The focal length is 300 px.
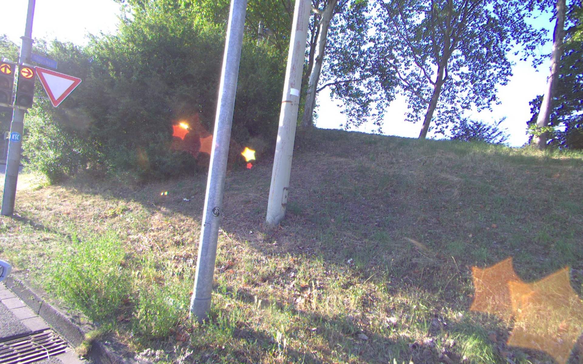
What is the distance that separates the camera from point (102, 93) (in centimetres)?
907

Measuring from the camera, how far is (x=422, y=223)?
579cm

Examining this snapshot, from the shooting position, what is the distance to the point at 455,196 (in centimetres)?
702

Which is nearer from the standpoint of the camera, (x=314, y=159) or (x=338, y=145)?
(x=314, y=159)

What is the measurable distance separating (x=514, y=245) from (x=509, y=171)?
4.42 metres

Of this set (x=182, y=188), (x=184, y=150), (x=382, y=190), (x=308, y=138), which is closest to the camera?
(x=382, y=190)

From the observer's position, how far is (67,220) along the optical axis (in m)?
6.55

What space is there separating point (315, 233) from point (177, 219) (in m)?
2.98

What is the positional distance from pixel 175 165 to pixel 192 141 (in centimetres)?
121

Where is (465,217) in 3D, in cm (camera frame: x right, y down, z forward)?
(346, 53, 599)

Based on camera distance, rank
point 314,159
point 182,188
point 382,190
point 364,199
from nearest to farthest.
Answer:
1. point 364,199
2. point 382,190
3. point 182,188
4. point 314,159

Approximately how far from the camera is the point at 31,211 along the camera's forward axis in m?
6.90

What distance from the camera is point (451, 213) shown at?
6.24 meters

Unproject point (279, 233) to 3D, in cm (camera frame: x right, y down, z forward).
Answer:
(-25, 74, 538)

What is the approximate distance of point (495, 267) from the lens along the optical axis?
4137 millimetres

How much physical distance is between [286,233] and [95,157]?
805 cm

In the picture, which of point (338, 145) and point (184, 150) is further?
point (338, 145)

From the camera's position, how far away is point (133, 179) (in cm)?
863

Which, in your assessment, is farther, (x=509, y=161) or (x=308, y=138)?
(x=308, y=138)

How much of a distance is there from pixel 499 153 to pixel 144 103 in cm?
1098

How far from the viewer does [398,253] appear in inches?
184

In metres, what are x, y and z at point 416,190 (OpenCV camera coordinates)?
(3.03, 0.01, 7.32)

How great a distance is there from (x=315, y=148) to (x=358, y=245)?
6974 mm
